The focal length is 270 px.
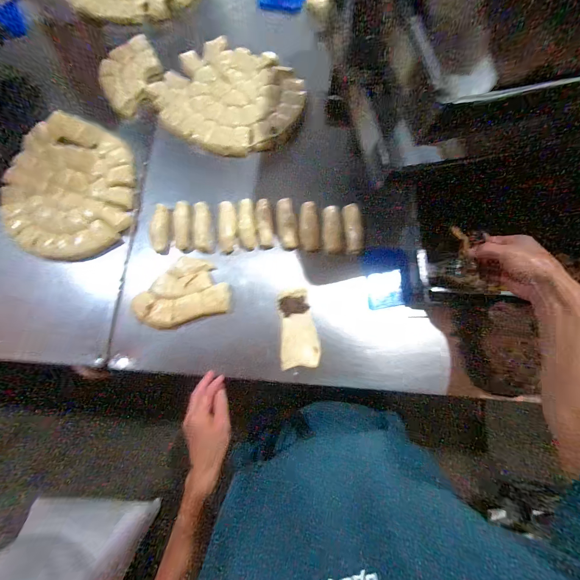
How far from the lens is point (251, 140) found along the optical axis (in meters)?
0.597

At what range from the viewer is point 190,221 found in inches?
22.49

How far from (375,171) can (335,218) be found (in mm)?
120

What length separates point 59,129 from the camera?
0.615 m

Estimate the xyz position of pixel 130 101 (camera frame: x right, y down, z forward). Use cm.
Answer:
(-37.7, -44.4, 64.4)

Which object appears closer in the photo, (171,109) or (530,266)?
(530,266)

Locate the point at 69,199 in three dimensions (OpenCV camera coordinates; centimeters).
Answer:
(-47.4, -19.4, 58.5)

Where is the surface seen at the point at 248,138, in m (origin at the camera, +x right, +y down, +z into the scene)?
(-0.091, -0.332, 0.598)

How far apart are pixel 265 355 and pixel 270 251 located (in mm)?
209

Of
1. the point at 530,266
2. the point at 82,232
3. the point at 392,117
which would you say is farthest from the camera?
the point at 82,232

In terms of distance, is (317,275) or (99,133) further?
(99,133)

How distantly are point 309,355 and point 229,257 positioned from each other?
9.94 inches

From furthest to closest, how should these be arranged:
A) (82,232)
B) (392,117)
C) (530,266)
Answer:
(82,232)
(392,117)
(530,266)

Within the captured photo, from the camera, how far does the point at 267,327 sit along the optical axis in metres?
0.532

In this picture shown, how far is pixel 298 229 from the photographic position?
55.7 centimetres

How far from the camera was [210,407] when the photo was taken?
439 millimetres

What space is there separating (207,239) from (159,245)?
0.099 metres

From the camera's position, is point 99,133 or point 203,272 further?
point 99,133

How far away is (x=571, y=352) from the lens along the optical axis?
32.2 centimetres

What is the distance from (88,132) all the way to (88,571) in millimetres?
1451

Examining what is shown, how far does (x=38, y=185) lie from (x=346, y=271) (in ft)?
2.265

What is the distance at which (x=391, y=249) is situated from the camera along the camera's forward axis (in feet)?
1.766

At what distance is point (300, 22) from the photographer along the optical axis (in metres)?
0.736
